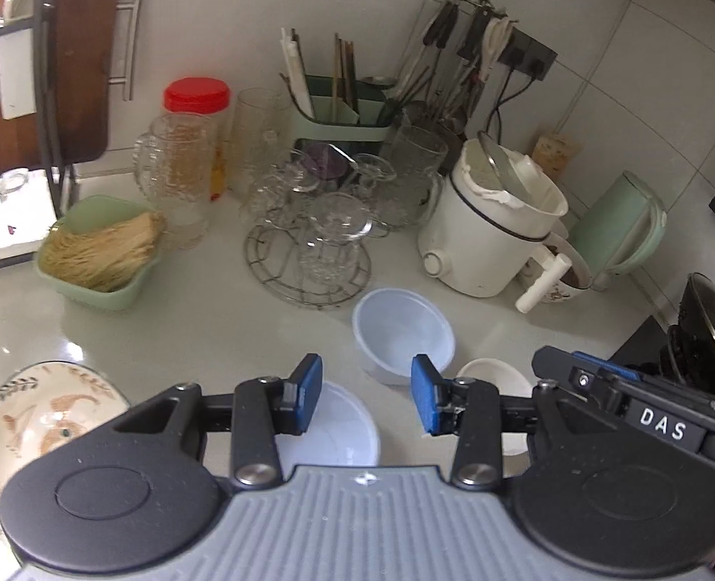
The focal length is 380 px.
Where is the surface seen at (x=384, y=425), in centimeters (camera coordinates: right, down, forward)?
(2.7, 13.7, 36.5)

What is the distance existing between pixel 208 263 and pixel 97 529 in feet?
1.382

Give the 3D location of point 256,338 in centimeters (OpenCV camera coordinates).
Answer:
(-10.6, 5.1, 38.6)

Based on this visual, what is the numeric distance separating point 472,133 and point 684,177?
0.558 meters

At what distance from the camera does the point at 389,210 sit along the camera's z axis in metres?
0.552

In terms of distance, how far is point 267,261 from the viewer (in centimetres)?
45.9

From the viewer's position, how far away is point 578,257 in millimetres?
596

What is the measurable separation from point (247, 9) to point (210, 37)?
0.206 ft

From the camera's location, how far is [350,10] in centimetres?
43.8

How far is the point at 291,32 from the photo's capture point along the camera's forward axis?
388 mm

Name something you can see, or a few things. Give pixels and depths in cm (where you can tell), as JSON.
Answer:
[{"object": "small white bowl", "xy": [496, 375]}, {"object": "white electric pot", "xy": [494, 231], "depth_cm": 44.3}, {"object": "chopstick holder", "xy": [338, 111], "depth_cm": 49.9}, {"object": "patterned plate", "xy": [32, 425]}, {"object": "red-lidded jar", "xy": [195, 96], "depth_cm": 37.9}, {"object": "pale blue plastic bowl", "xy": [402, 334], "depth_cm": 45.0}]

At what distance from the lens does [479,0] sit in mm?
431

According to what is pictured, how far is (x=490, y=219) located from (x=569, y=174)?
687 mm

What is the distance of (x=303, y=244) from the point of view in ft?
1.268

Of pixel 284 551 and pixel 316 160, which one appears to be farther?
pixel 316 160

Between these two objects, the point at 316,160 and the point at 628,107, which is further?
the point at 628,107

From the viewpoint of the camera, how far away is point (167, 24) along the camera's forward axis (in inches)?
13.39

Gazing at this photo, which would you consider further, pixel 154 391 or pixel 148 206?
pixel 148 206
